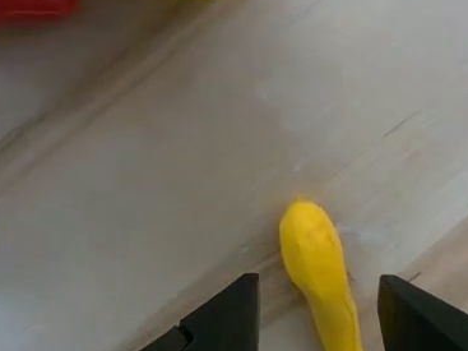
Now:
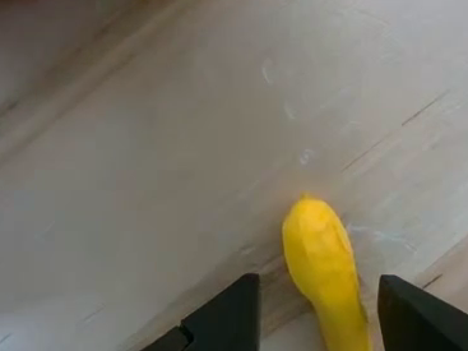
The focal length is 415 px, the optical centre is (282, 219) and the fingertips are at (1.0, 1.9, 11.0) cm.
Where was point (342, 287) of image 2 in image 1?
[333, 283]
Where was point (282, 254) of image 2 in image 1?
[278, 252]
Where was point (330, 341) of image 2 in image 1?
[322, 332]
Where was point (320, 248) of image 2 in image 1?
[313, 246]
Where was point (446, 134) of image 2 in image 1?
[425, 144]
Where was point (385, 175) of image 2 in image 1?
[369, 180]
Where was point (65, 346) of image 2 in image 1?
[71, 339]
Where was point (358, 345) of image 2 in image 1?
[348, 335]
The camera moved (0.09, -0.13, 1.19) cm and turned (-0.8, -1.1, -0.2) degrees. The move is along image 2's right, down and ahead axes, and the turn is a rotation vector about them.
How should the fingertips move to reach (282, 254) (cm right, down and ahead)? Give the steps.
Same point in image 1: (278, 252)
Lens distortion: small
With the camera's turn undone = (278, 252) rotated by (0.8, 1.1, 0.2) degrees = (286, 246)
Disparity in y = 246 - 254 = -8 px, too small to triangulate
Depth by eye ≈ 10.8 cm
Right of the camera = (x - centre x) × depth / focal length = (282 - 282) × 10.8 / 415 = 0.0 cm
Down from the camera = (y - centre y) × depth / focal length = (254 - 219) × 10.8 / 415 = 0.9 cm
From the fingertips = (right, down, depth) - fingertips = (0.0, 0.9, 10.8) - (1.0, 1.9, 11.0) = (-1.0, -1.0, -0.2) cm
Between the fingers? yes
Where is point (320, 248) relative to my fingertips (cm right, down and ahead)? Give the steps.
Same point in image 1: (313, 246)
Lens distortion: small
With the camera's turn undone = (313, 246) rotated by (0.8, 1.1, 0.2) degrees = (321, 240)
Disparity in y = 240 - 248 = -8 px, too small to triangulate
Depth by eye ≈ 9.9 cm
Right of the camera = (x - centre x) × depth / focal length = (320 - 282) × 9.9 / 415 = 0.9 cm
Down from the camera = (y - centre y) × depth / focal length = (248 - 219) × 9.9 / 415 = 0.7 cm
From the fingertips = (right, down, depth) - fingertips = (0.9, 0.7, 9.9) - (1.0, 1.9, 11.0) = (-0.1, -1.2, -1.1) cm
Between the fingers? maybe
